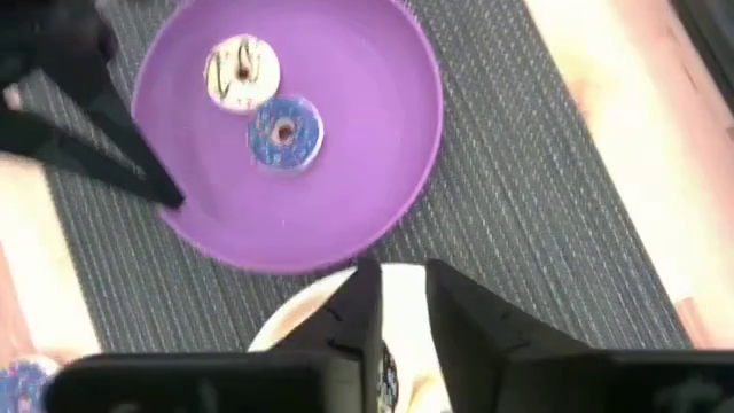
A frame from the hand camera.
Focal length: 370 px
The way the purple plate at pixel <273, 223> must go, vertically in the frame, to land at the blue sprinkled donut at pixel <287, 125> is up.
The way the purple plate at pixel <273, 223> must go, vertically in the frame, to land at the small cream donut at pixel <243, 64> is up.
